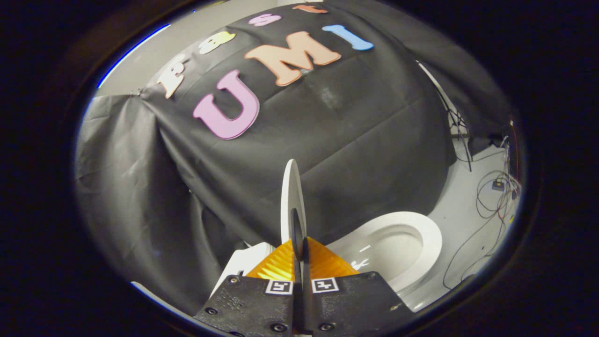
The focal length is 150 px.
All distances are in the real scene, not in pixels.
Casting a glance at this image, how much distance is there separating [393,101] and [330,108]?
29.3 centimetres

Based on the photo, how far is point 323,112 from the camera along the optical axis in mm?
517

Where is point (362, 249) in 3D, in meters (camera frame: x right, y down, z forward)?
(0.187, 0.284, 0.393)

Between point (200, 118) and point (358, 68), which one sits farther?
point (200, 118)

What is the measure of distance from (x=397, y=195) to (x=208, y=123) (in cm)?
93.3

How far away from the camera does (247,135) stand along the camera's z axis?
55.6 centimetres

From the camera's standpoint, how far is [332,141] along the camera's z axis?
533 mm

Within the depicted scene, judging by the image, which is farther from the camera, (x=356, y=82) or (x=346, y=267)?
(x=356, y=82)

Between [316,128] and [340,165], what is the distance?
17.9cm

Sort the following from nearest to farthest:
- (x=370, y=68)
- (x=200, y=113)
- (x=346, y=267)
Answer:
(x=346, y=267) < (x=370, y=68) < (x=200, y=113)

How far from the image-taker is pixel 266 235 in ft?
1.972

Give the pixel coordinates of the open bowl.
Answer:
[395, 248]

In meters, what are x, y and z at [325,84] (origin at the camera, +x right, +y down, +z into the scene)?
(0.087, -0.395, 0.492)

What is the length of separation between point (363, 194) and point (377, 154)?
19.0cm

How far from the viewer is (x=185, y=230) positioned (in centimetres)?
36.7

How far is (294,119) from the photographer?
52.9cm

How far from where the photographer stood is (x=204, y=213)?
49.9 cm

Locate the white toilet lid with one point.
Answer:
[292,196]

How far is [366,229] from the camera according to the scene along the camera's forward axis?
440mm

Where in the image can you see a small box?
(497,185)

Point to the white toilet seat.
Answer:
(428, 243)

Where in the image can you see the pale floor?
[463, 206]
